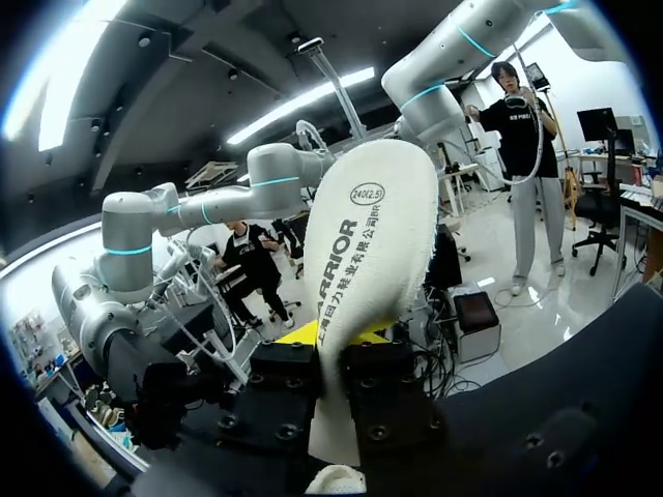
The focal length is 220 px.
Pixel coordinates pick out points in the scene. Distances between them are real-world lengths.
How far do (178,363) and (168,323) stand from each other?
1.347 metres

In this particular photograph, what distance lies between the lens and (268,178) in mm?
468

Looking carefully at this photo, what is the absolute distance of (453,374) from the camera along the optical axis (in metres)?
0.825

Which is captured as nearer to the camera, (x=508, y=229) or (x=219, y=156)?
(x=508, y=229)

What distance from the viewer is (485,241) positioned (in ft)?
7.009

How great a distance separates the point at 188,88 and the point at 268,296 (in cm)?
315.2

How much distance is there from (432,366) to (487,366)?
0.301 m

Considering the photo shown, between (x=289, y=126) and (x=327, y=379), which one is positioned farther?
(x=289, y=126)

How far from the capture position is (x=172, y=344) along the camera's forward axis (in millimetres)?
843

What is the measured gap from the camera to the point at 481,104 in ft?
10.485

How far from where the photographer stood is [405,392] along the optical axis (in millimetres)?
58

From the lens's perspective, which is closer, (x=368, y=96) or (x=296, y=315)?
(x=296, y=315)

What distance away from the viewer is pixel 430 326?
3.391 feet

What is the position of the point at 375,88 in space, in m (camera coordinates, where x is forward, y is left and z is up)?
(3.612, -0.856, 3.187)

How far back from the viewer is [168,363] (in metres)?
0.135

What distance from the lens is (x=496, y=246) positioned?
75.25 inches

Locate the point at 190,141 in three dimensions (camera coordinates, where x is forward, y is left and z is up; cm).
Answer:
(332.9, 286.4, 204.8)

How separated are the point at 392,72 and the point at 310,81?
385.8 centimetres

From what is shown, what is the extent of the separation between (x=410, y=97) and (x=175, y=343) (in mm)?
1402

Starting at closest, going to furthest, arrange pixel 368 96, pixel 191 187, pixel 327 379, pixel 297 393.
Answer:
pixel 297 393 → pixel 327 379 → pixel 368 96 → pixel 191 187

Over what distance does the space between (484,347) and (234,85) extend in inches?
165.20

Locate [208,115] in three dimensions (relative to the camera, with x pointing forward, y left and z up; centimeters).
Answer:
(293.8, 222.4, 228.8)

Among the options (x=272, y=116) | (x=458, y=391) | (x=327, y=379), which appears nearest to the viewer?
(x=327, y=379)
